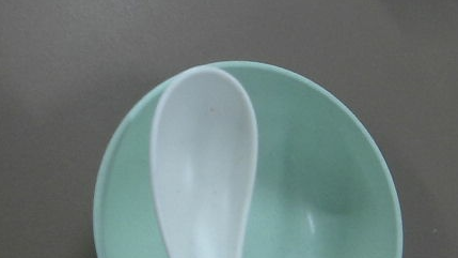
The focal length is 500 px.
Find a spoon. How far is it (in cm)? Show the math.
Pixel: (205, 141)
Edge pixels: (158, 219), (246, 219)
Size in the image = 246 - 158 = 88 px
Actual size ≈ 2.8 cm
Distance from the camera = focal length * actual size / size in the image = 500 * 2.8 / 88 = 15.9 cm
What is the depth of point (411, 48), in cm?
33.2
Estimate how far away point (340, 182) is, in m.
0.24
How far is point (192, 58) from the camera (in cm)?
28.5
